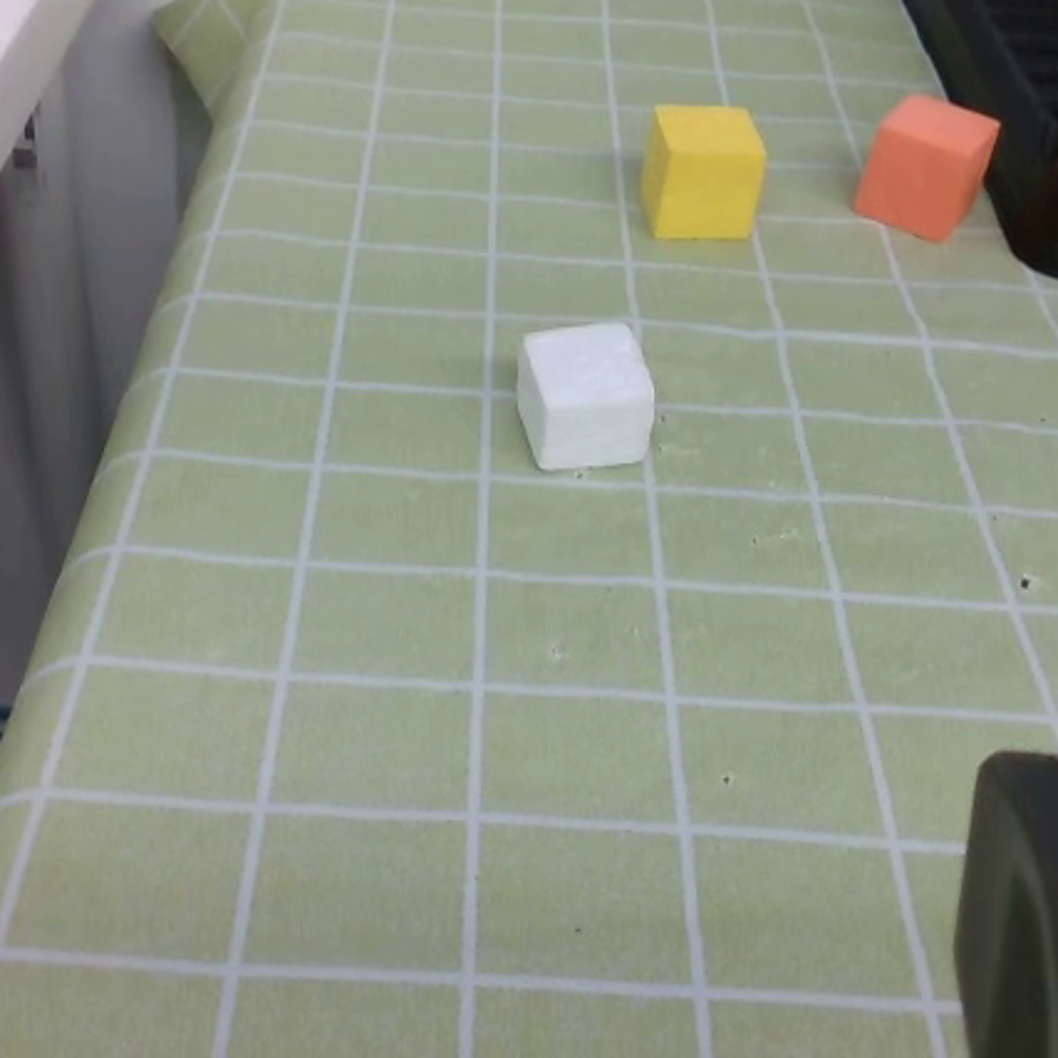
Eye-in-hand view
I need the width of the white block at pixel column 588, row 395. Round it. Tell me briefly.
Somewhere near 4 cm.
Give the depth of the white block at pixel column 588, row 395 relative to the camera. Round it. Tell me briefly.
Its depth is about 44 cm.
